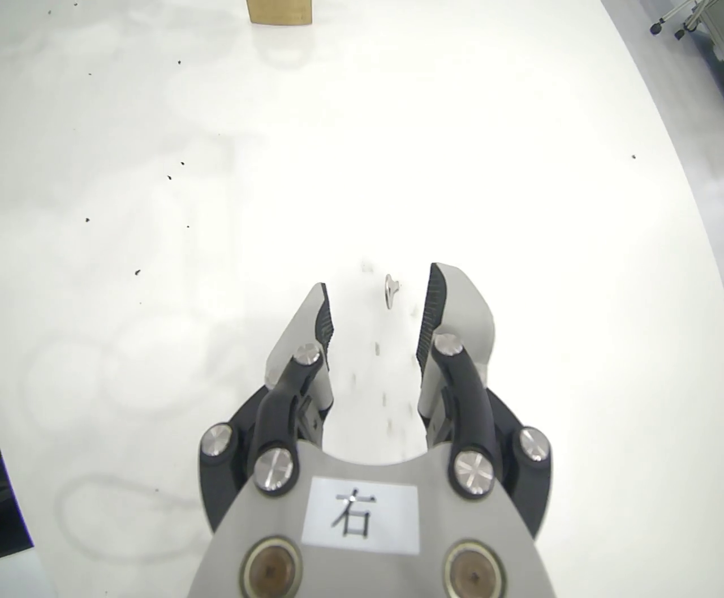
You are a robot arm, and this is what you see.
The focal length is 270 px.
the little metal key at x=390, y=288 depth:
17.0 centimeters.
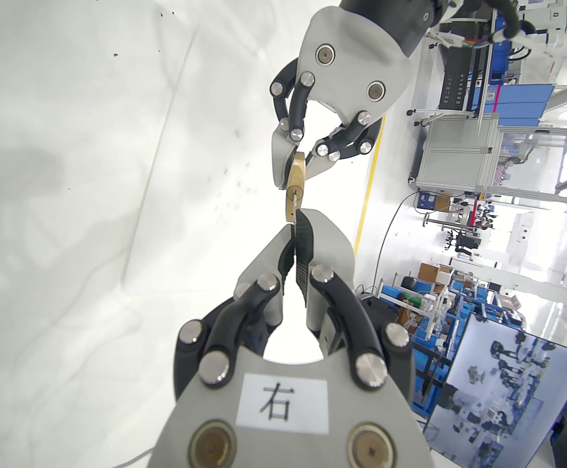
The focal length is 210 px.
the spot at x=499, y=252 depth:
508.1 centimeters.
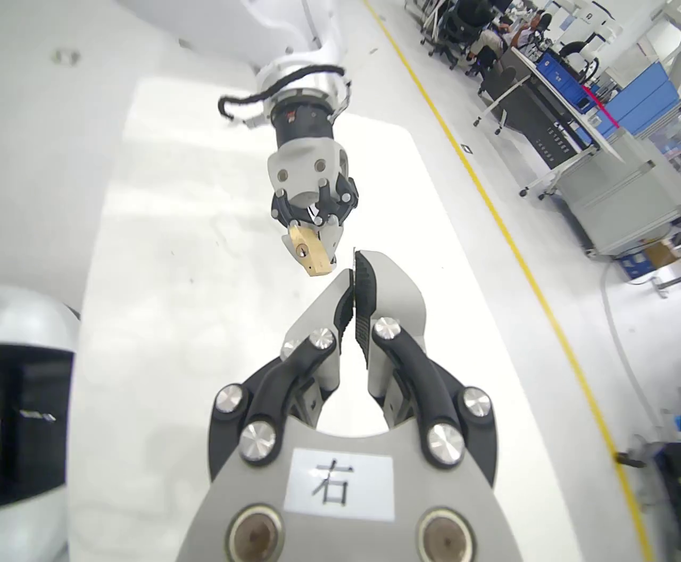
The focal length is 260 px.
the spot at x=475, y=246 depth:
177.0 centimeters.
